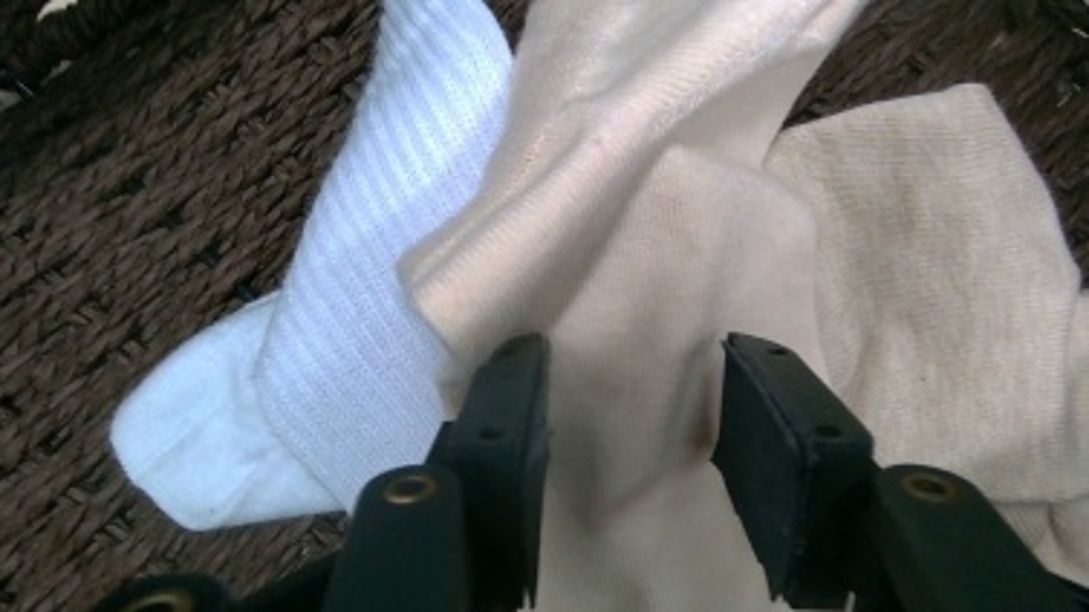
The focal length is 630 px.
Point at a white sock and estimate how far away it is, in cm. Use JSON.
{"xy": [252, 440], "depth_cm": 12.1}
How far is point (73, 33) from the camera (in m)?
0.14
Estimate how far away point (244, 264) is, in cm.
13.8
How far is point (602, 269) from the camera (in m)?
0.08
